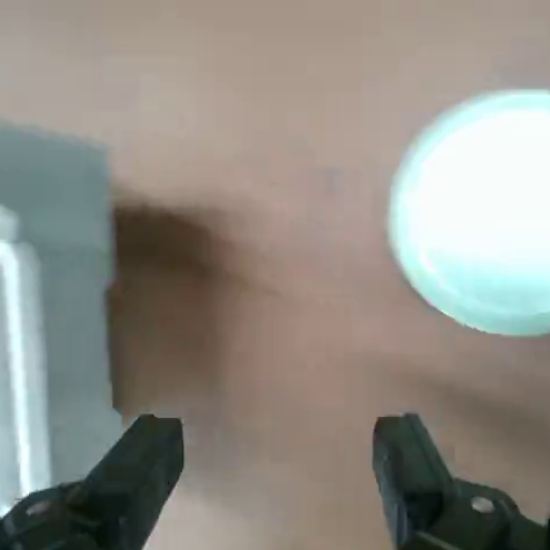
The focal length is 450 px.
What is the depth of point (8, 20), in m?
0.62
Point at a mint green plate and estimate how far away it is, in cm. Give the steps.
Pixel: (527, 203)
Edges: (525, 92), (525, 335)
Apparent size = 335 - 92 = 243 px
Real size ~ 19.1 cm
Distance from the camera = focal length * real size / apparent size = 450 * 19.1 / 243 = 35.4 cm
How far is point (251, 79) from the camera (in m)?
0.45
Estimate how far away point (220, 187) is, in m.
0.48
